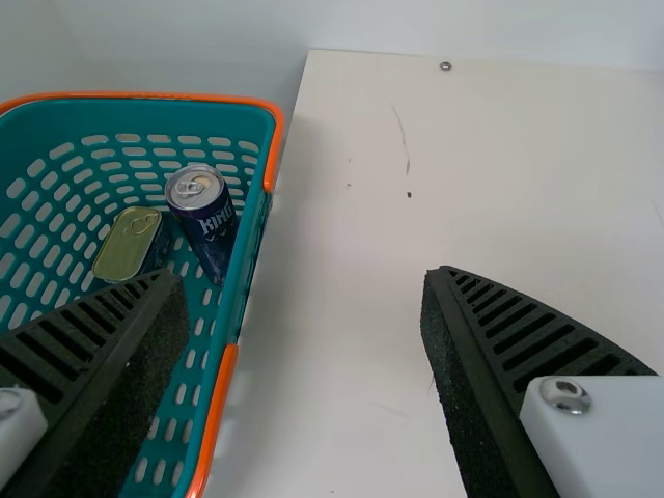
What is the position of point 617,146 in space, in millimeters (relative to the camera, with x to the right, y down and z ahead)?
(298, -100, 417)

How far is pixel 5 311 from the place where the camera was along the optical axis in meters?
0.37

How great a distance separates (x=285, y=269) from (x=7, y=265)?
262 mm

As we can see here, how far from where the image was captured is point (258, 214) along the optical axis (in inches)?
12.15

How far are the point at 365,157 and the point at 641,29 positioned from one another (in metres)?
0.35

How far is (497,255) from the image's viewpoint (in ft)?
1.15

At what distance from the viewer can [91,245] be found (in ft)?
1.54

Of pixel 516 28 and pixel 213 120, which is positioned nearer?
pixel 213 120

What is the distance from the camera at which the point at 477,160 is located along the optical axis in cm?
40.9

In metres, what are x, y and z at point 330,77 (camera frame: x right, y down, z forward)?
(-0.002, -0.197, 0.480)

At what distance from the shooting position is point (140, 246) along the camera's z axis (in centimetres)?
46.7

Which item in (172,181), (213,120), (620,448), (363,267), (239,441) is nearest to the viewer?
(620,448)

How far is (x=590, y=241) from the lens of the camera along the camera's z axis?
1.169ft

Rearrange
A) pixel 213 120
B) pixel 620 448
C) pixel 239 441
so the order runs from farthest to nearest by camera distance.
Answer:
1. pixel 213 120
2. pixel 239 441
3. pixel 620 448

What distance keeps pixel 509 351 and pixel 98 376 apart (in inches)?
3.21

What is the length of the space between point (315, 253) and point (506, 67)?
345 millimetres

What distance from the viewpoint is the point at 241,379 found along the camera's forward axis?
0.966 ft

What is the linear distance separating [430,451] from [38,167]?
44.0 centimetres

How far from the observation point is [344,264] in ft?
1.13

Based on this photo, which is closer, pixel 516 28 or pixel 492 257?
pixel 492 257

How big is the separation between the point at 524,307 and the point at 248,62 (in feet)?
1.75

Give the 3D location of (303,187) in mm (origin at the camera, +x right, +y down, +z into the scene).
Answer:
(-28, -54, 391)

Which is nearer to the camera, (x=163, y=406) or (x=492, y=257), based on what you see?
(x=492, y=257)
